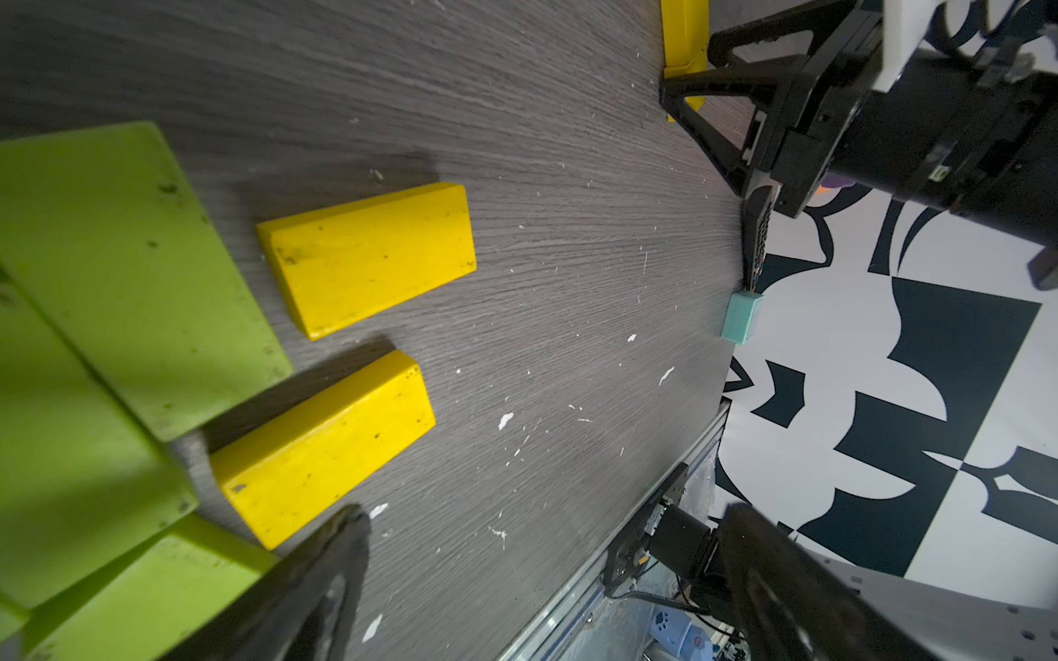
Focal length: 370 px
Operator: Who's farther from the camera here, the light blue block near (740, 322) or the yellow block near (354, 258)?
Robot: Given the light blue block near (740, 322) and the yellow block near (354, 258), the farther one from the lens is the light blue block.
